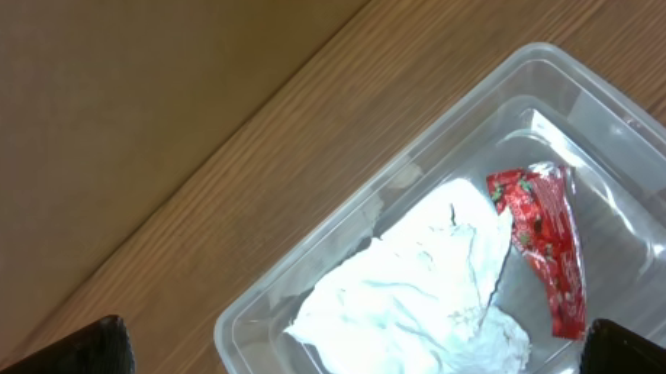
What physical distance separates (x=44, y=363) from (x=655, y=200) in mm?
373

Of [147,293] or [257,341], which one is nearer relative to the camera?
[257,341]

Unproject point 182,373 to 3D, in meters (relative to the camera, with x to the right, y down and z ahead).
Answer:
(-0.149, 0.184, 0.479)

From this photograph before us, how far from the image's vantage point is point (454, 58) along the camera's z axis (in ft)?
1.415

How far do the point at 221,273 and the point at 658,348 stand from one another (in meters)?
0.442

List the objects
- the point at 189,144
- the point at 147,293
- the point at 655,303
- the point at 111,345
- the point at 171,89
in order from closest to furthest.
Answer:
the point at 111,345 < the point at 655,303 < the point at 171,89 < the point at 189,144 < the point at 147,293

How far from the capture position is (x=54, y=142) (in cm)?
37.0

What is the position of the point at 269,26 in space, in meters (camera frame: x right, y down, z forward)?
(-0.056, -0.143, 0.417)

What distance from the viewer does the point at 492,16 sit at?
0.425m

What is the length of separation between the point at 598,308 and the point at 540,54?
0.650 feet

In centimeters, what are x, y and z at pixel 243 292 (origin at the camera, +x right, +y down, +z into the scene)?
(-8.7, 10.3, 47.0)

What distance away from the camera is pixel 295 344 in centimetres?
42.7

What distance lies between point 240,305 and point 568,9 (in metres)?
0.372

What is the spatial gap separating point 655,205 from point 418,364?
8.43 inches

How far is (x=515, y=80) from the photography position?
32.4 cm

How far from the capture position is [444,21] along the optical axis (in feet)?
1.449

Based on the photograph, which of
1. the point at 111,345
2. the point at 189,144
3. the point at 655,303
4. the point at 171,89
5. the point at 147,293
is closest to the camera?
the point at 111,345

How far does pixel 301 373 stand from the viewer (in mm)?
424

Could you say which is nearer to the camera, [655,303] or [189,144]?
[655,303]

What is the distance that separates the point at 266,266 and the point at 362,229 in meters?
0.107

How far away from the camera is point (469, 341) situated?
0.363m

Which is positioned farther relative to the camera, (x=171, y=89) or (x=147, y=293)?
(x=147, y=293)

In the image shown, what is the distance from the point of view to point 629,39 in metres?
0.379
